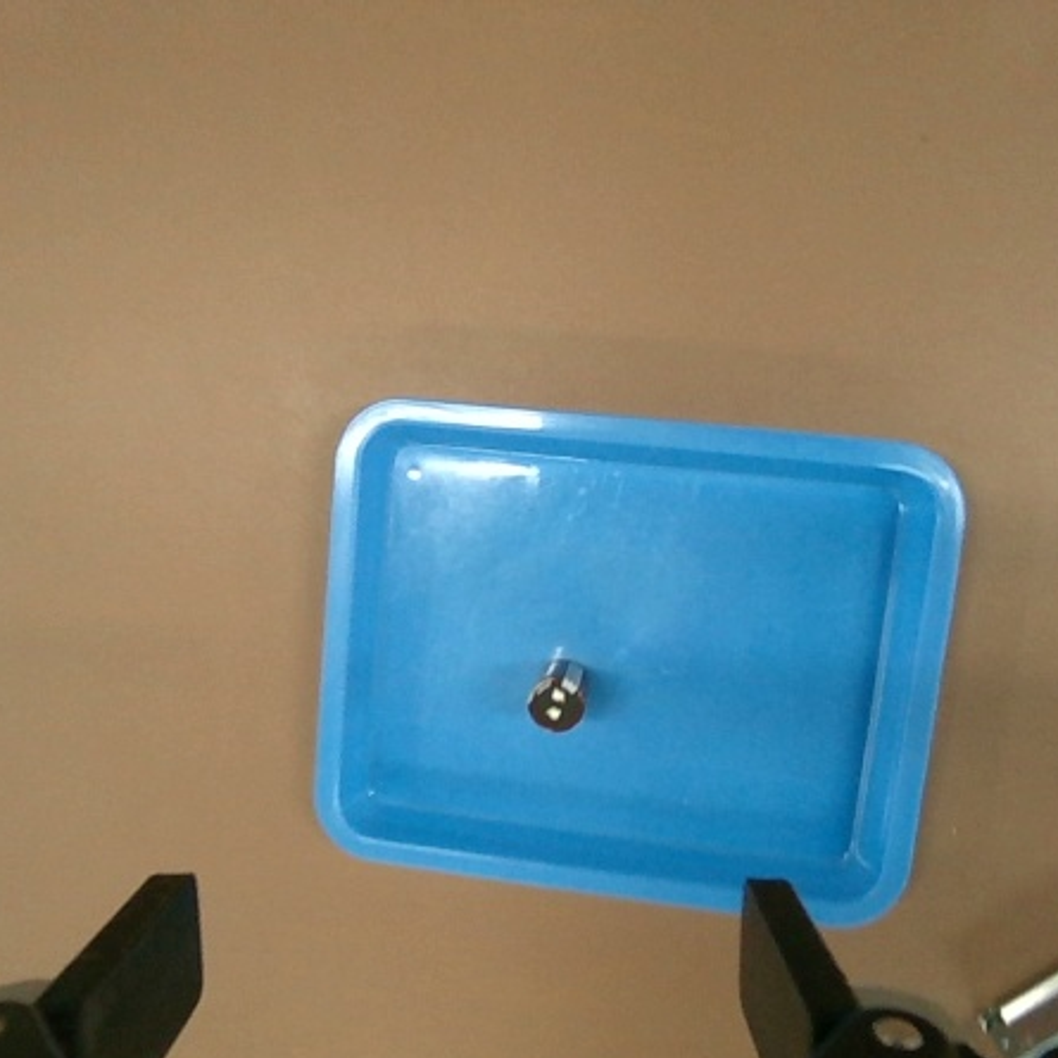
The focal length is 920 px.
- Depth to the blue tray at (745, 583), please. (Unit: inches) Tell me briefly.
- Depth: 20.3 in.
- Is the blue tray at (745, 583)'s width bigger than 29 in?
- no
